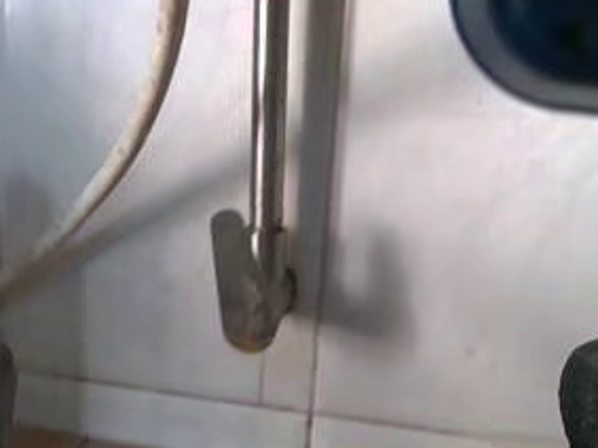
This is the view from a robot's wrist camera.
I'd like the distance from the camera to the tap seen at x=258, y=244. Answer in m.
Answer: ~0.412 m
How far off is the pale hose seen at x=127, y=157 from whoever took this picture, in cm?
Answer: ~41.4 cm
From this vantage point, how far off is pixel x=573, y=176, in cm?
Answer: ~44.2 cm
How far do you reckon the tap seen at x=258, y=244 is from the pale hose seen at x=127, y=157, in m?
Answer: ~0.077 m
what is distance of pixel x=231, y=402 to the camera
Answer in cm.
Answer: ~48.8 cm
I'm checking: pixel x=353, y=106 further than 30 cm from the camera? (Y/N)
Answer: Y
